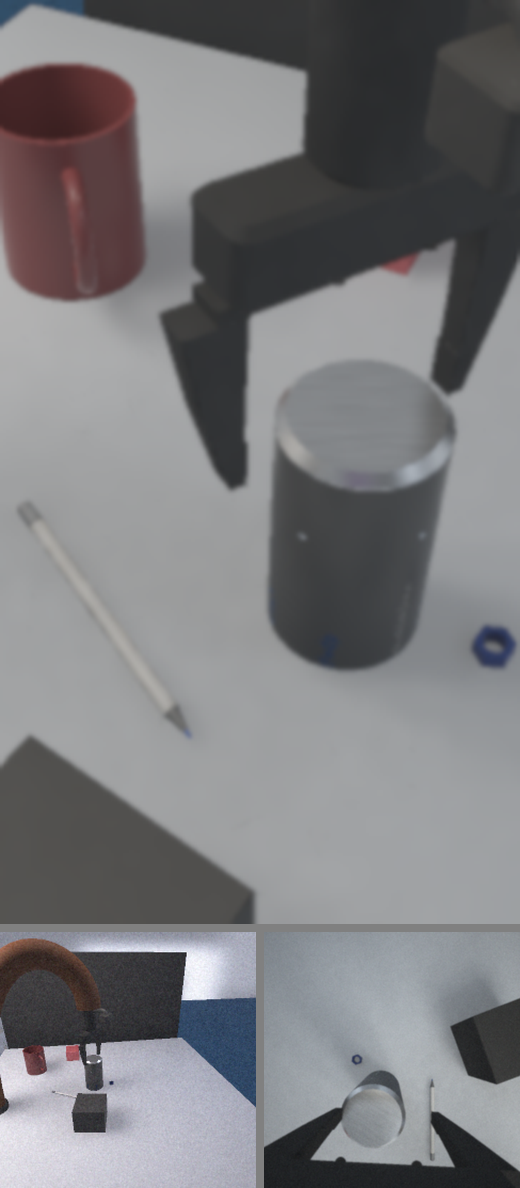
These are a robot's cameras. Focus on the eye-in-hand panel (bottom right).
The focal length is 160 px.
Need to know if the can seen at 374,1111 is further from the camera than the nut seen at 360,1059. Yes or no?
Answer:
No
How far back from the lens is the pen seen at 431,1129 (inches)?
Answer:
About 10.6 inches
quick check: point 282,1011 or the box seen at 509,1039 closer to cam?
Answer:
The box seen at 509,1039
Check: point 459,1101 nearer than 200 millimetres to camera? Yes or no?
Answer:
No
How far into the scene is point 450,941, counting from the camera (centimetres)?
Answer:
About 26.1 centimetres
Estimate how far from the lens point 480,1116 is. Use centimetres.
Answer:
About 27.7 centimetres
